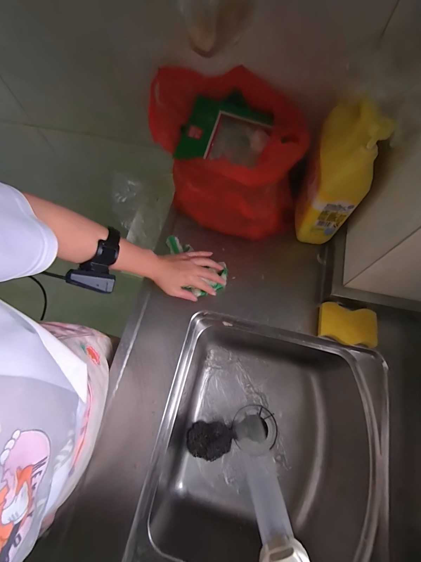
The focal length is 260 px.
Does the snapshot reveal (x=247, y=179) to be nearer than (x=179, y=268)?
Yes

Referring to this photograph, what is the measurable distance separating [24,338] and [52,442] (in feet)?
0.36

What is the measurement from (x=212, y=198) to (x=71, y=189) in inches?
31.33

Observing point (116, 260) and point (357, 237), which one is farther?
point (357, 237)

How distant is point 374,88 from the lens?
0.38m

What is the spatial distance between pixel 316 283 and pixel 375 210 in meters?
0.18

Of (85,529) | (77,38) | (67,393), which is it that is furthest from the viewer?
(77,38)

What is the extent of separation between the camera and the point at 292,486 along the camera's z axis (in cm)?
59.6

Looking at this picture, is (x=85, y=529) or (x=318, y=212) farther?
(x=85, y=529)

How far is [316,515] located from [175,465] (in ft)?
1.01

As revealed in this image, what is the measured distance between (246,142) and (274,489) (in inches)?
29.09

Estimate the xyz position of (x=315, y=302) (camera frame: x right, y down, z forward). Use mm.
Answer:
(224, 46, 548)

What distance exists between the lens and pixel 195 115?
50.8 centimetres

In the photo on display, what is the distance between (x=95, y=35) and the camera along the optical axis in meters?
0.60

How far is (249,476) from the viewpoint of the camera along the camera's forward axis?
596 millimetres

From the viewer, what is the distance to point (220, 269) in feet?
1.80

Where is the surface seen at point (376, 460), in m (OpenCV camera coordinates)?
(0.292, 0.315, 0.451)

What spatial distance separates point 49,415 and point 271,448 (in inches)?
22.30

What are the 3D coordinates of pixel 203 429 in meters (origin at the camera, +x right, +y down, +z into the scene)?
(-0.016, 0.365, 0.628)

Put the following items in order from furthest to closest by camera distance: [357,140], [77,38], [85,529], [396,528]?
[77,38], [85,529], [396,528], [357,140]

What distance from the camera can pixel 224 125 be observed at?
20.09 inches

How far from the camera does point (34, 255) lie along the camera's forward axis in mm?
269

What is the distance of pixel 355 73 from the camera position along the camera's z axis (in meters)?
0.41
